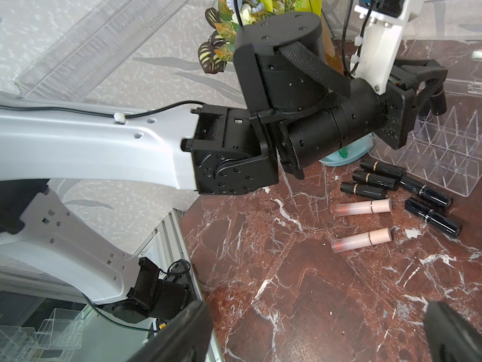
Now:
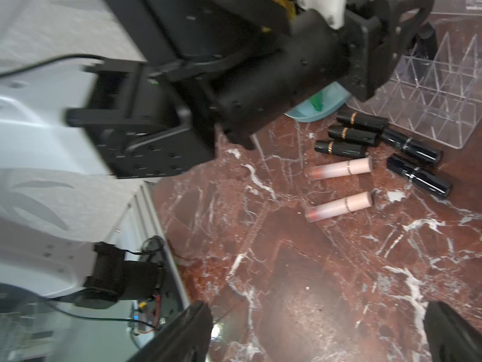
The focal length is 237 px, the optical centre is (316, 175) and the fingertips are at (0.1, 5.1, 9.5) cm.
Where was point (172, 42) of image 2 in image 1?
[269, 98]
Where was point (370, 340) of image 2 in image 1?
out of view
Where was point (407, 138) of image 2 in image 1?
[422, 184]
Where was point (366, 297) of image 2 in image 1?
[387, 322]
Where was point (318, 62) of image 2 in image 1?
[363, 117]
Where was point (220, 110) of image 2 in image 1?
[288, 146]
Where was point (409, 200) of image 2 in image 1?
[424, 238]
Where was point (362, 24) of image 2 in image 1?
[401, 93]
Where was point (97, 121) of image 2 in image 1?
[204, 148]
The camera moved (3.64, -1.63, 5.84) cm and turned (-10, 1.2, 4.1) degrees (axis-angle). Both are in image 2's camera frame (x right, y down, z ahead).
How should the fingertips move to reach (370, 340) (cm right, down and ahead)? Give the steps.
Match in image 1: out of view, so can't triangulate
Depth ≈ 25.2 cm
Right of the camera ≈ 5.8 cm
Down from the camera ≈ 16.4 cm
Offset = (right, down, depth) − fingertips = (5.8, 16.4, 25.2) − (0.1, 5.1, 9.5) = (5.7, 11.3, 15.7) cm
Between the fingers? no
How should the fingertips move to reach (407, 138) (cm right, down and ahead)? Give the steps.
Match in image 1: (422, 184)
Lens distortion: small
With the camera's turn undone = (422, 184) rotated by (10, -1.2, -4.1) degrees = (416, 135)
Disparity in x = 416 − 407 = 9 px, too small to triangulate
Depth ≈ 29.0 cm
Right of the camera ≈ 11.1 cm
Down from the camera ≈ -4.3 cm
Offset = (right, down, depth) − fingertips = (11.1, -4.3, 29.0) − (0.1, 5.1, 9.5) = (11.0, -9.4, 19.5) cm
Between the fingers? no
